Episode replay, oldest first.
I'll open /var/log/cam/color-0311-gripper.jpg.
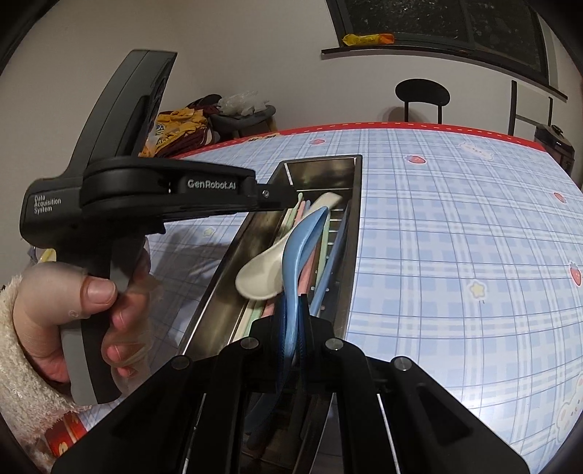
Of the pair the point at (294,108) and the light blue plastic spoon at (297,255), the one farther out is the point at (294,108).
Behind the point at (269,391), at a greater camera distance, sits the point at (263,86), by 93.2 centimeters.
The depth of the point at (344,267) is 13.2 centimeters.
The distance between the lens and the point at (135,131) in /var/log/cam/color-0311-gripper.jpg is 7.6 centimeters.
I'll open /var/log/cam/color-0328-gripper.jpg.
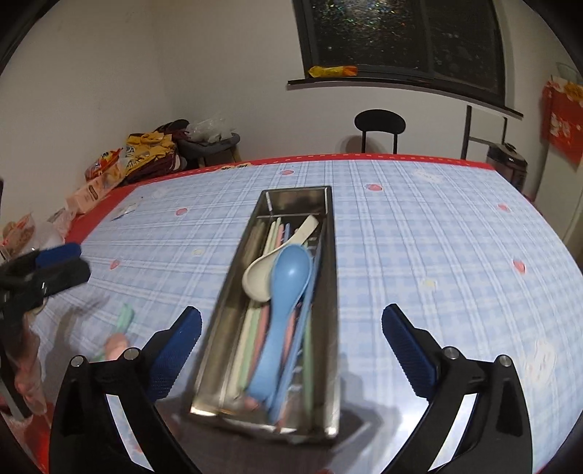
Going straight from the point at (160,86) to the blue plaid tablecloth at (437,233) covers 151.6 centimeters.
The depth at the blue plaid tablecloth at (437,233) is 25.0 centimeters.
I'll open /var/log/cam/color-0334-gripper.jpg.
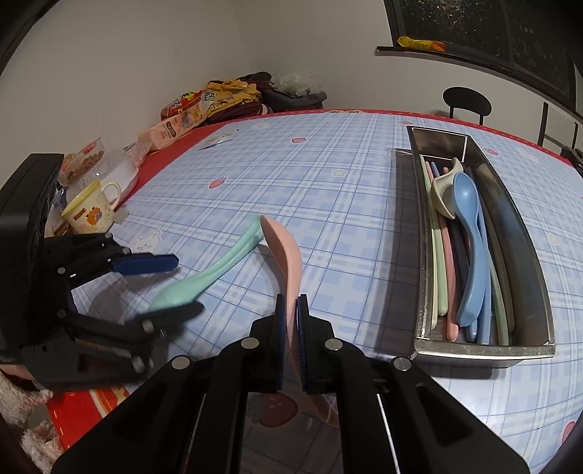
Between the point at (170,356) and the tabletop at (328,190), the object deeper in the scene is the tabletop at (328,190).
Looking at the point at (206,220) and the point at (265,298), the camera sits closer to the point at (265,298).
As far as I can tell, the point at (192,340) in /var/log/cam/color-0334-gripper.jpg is 14.4 centimeters from the camera.
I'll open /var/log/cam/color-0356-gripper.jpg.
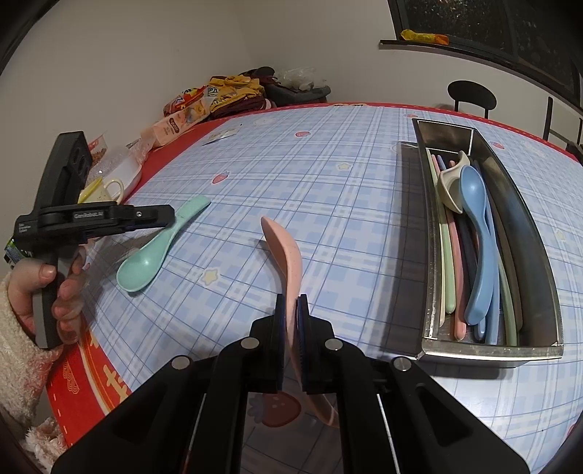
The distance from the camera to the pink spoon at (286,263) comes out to 13.5 centimeters.
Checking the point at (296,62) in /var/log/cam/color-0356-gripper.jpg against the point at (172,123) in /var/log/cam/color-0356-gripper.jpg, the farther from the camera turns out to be the point at (296,62) in /var/log/cam/color-0356-gripper.jpg.
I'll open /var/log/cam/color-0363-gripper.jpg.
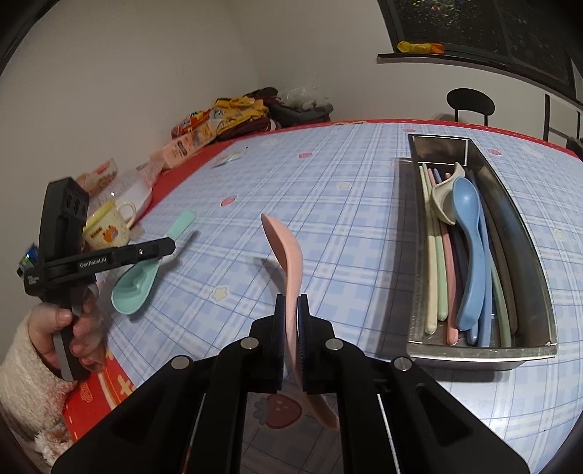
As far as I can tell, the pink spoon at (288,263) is 13.3 centimeters from the camera.
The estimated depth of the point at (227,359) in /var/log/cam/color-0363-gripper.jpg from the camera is 6.8 centimeters.
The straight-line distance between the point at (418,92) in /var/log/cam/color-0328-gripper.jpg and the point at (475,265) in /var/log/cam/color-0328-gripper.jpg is 116.4 centimeters.
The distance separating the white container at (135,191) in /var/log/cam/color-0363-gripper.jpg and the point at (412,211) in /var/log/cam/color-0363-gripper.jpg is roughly 51.4 centimeters.
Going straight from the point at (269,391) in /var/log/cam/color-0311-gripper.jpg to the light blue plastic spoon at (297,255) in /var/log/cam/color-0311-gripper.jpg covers 8.9 centimeters.
